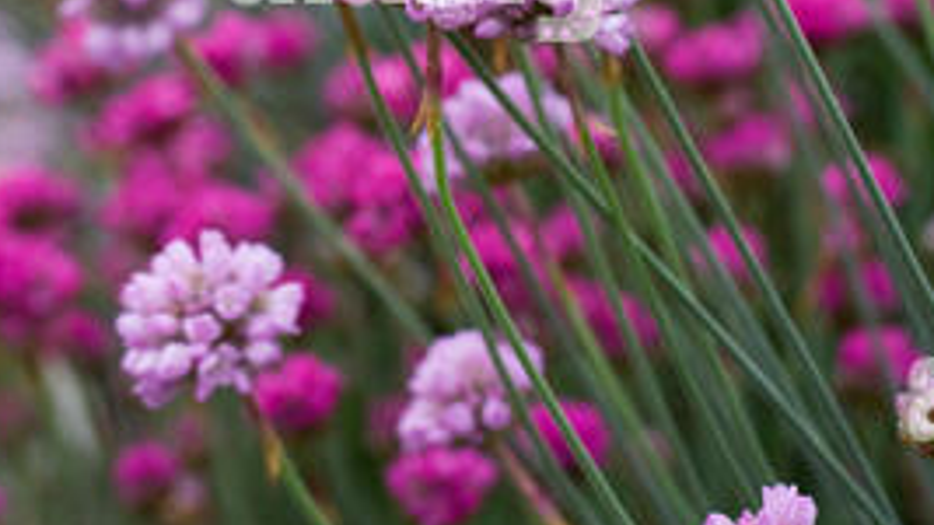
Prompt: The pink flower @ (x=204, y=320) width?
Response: It's about 2.1 centimeters across.

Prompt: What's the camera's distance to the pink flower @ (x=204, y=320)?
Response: Maybe 37.9 centimeters.

